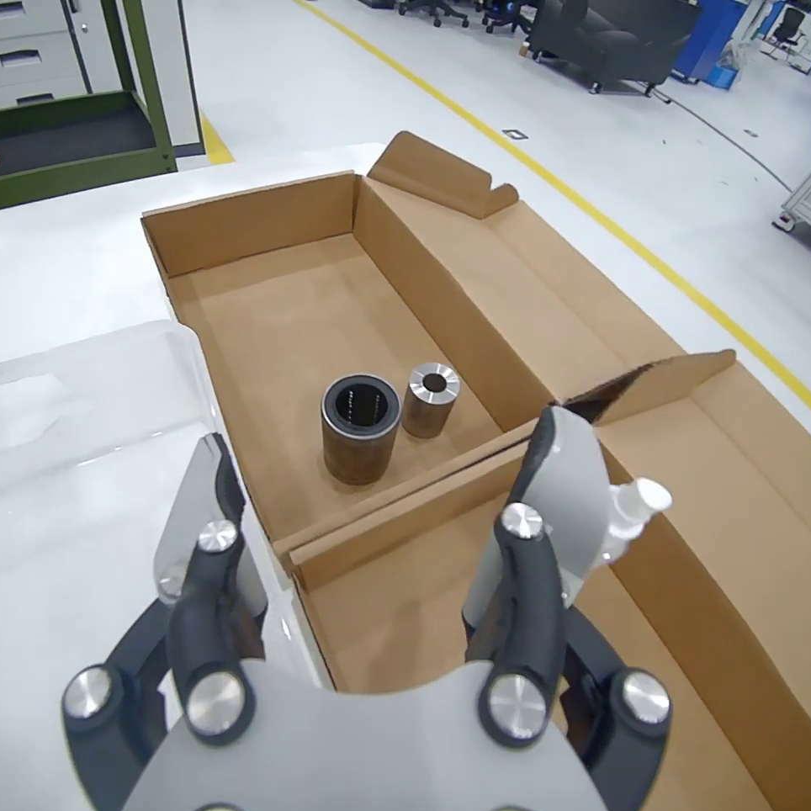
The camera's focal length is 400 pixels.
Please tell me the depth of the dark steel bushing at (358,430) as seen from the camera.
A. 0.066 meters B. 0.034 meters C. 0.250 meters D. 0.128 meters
C

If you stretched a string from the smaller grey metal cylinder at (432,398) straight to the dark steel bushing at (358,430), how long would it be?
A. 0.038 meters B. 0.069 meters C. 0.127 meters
B

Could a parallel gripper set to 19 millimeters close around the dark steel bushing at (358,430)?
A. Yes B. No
B

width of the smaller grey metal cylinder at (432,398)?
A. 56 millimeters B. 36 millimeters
B

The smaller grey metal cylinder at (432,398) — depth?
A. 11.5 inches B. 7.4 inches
A

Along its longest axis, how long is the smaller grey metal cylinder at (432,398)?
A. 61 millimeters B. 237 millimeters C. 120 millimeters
A

